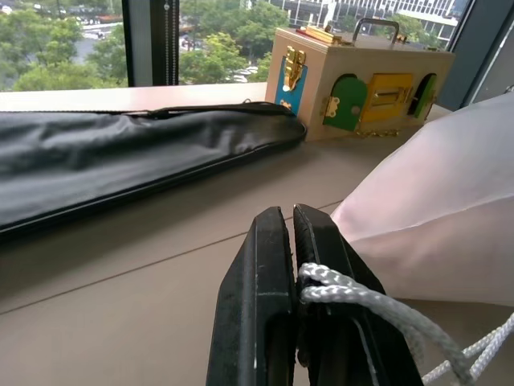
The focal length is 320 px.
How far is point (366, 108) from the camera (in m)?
0.45
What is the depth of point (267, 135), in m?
0.37
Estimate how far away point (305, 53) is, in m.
0.42
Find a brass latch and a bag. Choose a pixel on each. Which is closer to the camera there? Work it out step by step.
Brass latch: pixel (295, 59), depth ≈ 44.0 cm
Bag: pixel (427, 220), depth ≈ 17.8 cm
Comparison: 17.8 < 44.0
Closer to the camera: bag
